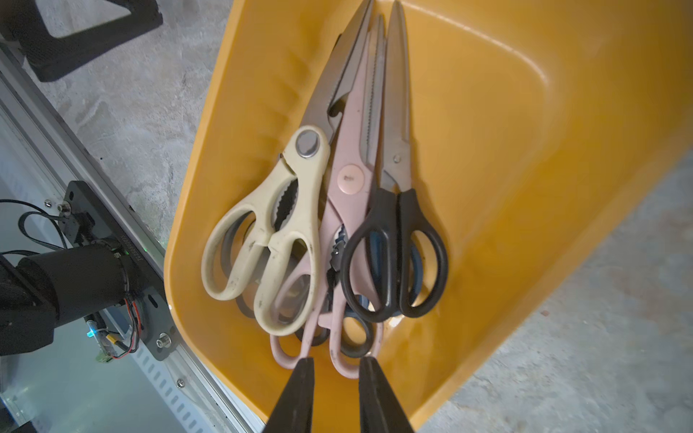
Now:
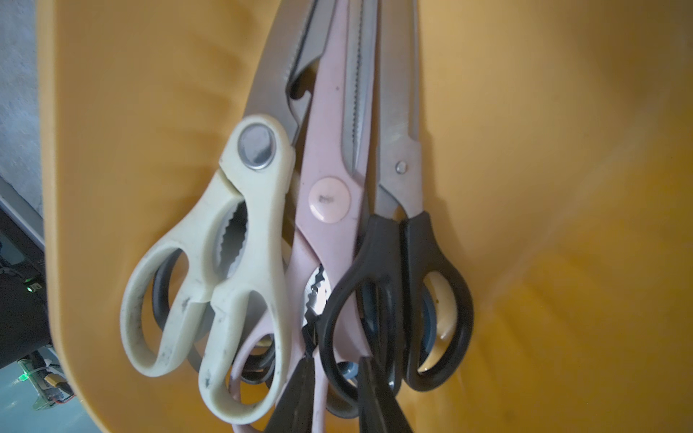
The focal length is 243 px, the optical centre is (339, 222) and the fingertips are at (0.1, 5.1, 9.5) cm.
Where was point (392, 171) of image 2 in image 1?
[391, 160]
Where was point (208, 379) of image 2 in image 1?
[261, 301]
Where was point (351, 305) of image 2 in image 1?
[362, 250]
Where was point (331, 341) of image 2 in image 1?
[348, 271]
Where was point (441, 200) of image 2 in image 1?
[424, 183]
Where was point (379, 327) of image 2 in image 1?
[382, 272]
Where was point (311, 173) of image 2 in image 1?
[340, 162]
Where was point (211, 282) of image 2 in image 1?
[270, 231]
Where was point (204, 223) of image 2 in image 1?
[269, 191]
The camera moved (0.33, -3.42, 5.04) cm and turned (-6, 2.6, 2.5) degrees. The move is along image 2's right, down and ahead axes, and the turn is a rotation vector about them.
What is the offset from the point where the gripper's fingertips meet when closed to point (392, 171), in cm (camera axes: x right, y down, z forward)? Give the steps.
Match in image 1: (391, 160)
Lens distortion: small, but non-square pixels can throw off triangulation
Estimated depth ≈ 8.7 cm
Right of the camera = (x − centre x) × depth / focal length = (392 − 339) × 8.7 / 243 = 1.9 cm
Down from the camera = (y − centre y) × depth / focal length = (171 − 222) × 8.7 / 243 = -1.8 cm
Offset = (right, down, depth) − fingertips = (1.9, -1.8, 8.7) − (0.1, 5.1, 9.5) = (1.8, -6.9, -0.8) cm
Would the fingertips close on that exact spot? no
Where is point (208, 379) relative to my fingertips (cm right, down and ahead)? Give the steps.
Match in image 1: (261, 301)
Lens distortion: small
Corrected for the turn = (261, 301) rotated by (6, -2.6, -2.5) degrees = (254, 278)
Parallax in y = 278 − 379 = -101 px
Pixels from centre = 278 − 222 = 56 px
Depth = (focal length × move down − pixels from centre × move ahead) / parallax = (243 × (-3.42) − 56 × 5.04) / (-101) = (-831.06 − 282.24) / (-101) = -1113.3 / (-101) = 11.0 cm
Right of the camera ≈ -5.9 cm
Down from the camera ≈ 6.6 cm
Offset = (right, down, depth) − fingertips = (-5.9, 6.6, 11.0) − (0.1, 5.1, 9.5) = (-6.0, 1.5, 1.5) cm
Would the fingertips close on that exact spot? no
